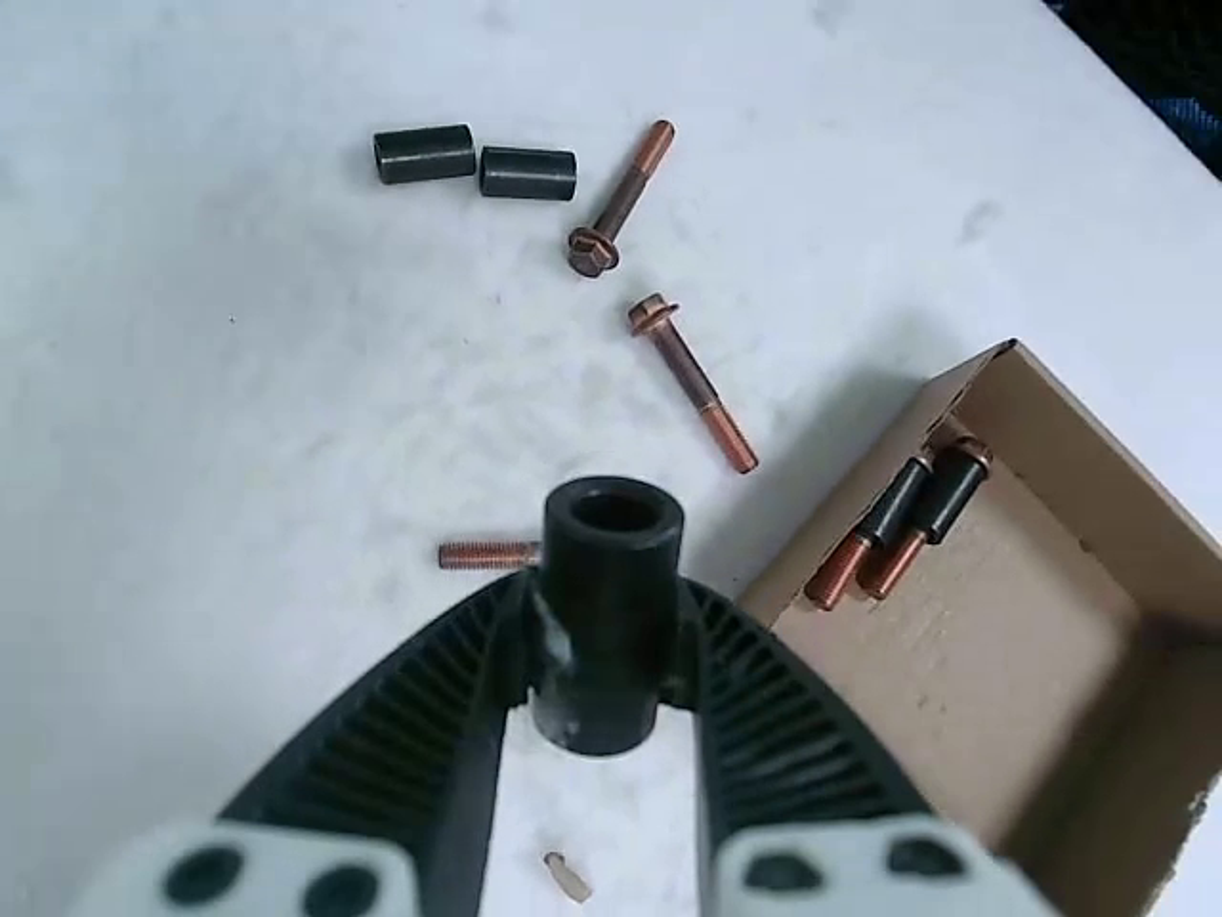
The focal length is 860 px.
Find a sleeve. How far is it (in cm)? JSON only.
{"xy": [611, 545], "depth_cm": 11.1}
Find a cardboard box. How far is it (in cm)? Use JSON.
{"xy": [1012, 669], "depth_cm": 32.9}
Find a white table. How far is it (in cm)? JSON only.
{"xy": [231, 383], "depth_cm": 28.2}
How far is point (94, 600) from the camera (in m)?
0.260
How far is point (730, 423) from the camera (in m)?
0.313
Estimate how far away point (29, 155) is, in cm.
28.3
